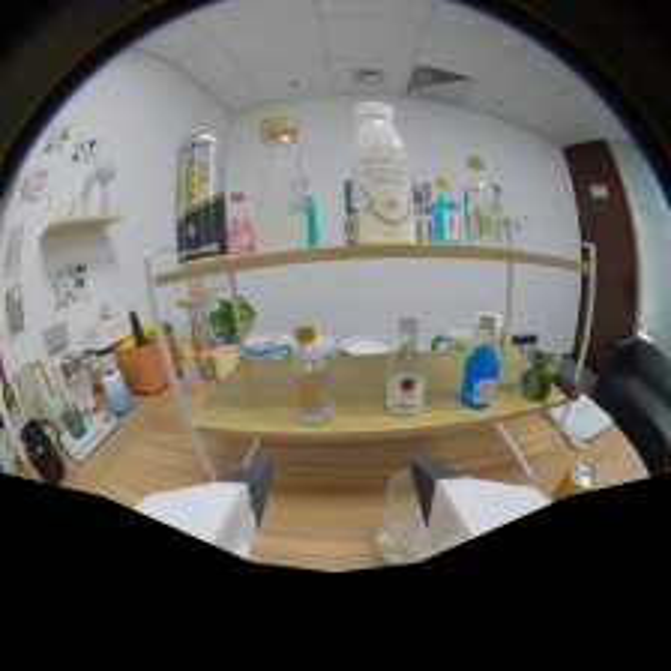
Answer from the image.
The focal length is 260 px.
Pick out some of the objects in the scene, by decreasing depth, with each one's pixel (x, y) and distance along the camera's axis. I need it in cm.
1. white bottle: [181, 328], 67.5 cm
2. orange box: [142, 369], 58.4 cm
3. pink bottle: [241, 232], 31.0 cm
4. two-tier wooden shelf rack: [250, 402], 30.2 cm
5. clear glass liquor bottle: [313, 396], 24.5 cm
6. clear glass liquor bottle: [405, 390], 24.4 cm
7. glass bottle with cork: [280, 187], 19.4 cm
8. black and yellow can: [199, 187], 18.7 cm
9. white bottle: [381, 175], 18.1 cm
10. clear drinking glass: [402, 534], 17.6 cm

